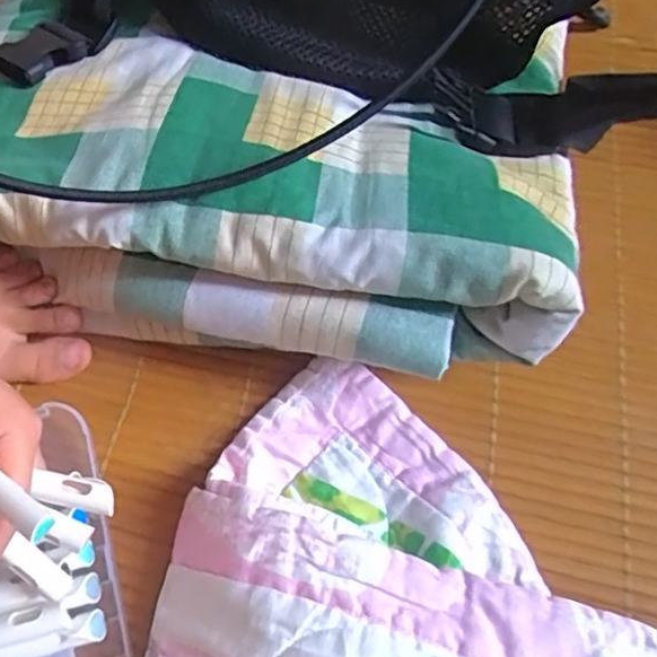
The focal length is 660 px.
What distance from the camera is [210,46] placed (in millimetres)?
349

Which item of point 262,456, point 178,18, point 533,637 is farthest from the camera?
point 178,18

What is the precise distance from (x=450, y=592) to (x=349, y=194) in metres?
0.167

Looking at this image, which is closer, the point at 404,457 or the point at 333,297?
the point at 333,297

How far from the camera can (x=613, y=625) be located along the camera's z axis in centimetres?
28.3

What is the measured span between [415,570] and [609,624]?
0.072 m

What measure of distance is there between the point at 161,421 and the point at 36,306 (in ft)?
0.300

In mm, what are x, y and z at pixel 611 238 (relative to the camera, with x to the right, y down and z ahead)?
(150, -51, 393)

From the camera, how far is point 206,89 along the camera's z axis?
1.068 feet

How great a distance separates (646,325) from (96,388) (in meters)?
0.294

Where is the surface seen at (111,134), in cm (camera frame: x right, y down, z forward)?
(-10.4, -9.3, 29.8)

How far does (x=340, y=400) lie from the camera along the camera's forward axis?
1.096 feet

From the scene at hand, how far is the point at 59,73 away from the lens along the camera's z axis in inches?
13.38

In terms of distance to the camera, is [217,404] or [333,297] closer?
[333,297]

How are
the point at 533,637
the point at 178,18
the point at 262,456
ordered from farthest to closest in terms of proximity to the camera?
the point at 178,18
the point at 262,456
the point at 533,637

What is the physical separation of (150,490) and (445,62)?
0.843 feet

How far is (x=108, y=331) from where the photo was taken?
33.6cm

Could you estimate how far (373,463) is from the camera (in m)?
0.326

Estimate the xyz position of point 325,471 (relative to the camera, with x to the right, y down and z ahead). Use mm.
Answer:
(-4, 66, 321)

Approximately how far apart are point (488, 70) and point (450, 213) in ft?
0.332

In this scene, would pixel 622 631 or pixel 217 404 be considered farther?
pixel 217 404

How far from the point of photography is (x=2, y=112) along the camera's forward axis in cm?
31.9

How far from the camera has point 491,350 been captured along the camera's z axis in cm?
32.0
